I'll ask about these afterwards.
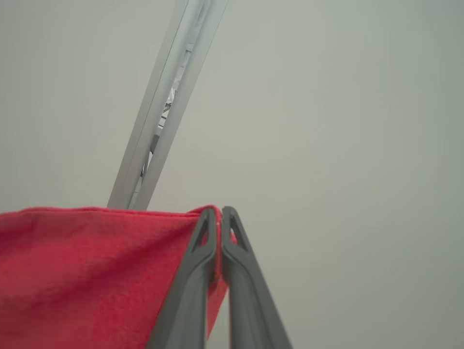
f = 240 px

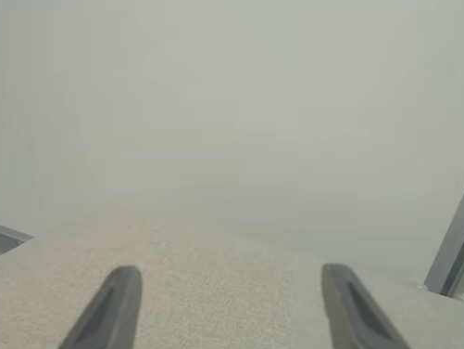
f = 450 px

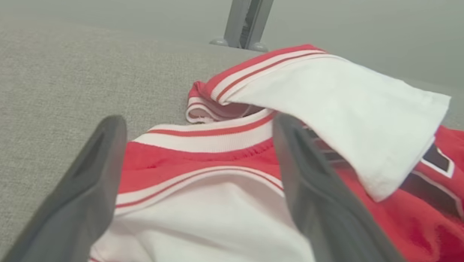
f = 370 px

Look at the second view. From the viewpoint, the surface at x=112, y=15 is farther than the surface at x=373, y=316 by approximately 69.8 centimeters.
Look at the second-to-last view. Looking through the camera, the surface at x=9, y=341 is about 27.9 centimeters away.
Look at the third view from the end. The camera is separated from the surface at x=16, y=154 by 47.3 centimeters.
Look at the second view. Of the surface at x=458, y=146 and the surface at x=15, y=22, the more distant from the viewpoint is the surface at x=15, y=22.
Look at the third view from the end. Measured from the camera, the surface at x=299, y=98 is 39.6 centimeters away.
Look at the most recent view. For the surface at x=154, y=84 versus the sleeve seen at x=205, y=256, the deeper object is the surface at x=154, y=84.
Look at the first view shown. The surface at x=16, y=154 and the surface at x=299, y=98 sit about 57.1 centimeters from each other.
